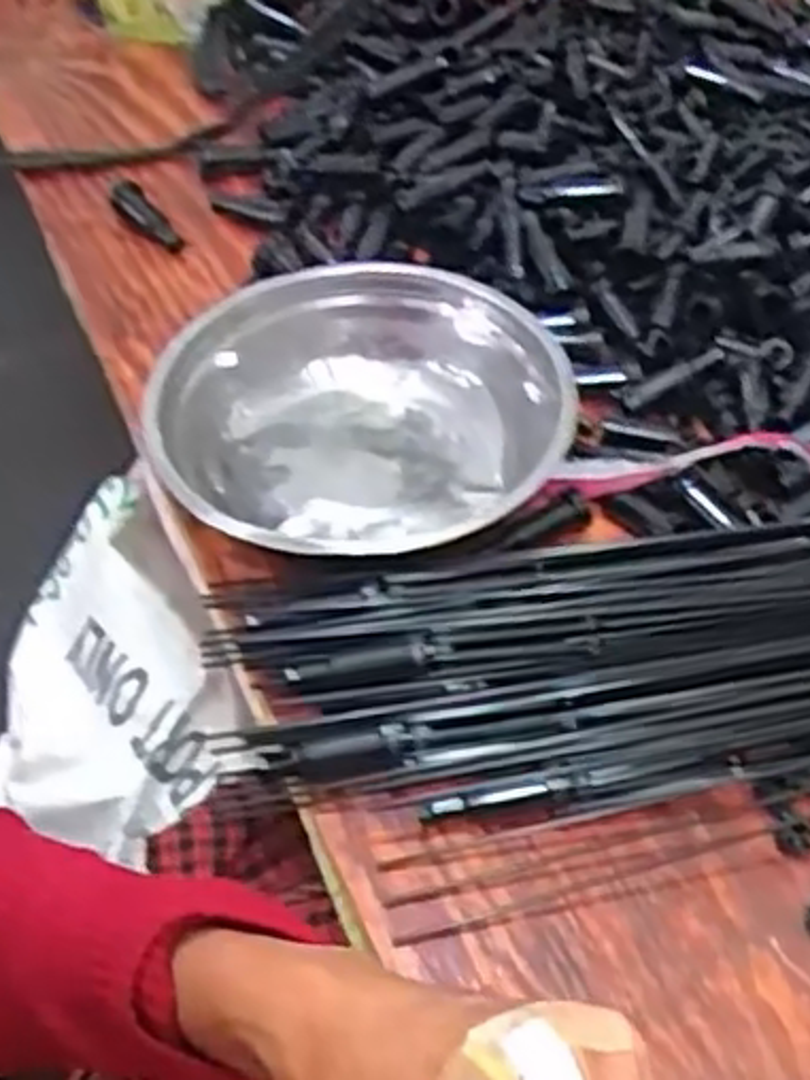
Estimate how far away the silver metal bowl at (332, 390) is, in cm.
71.0
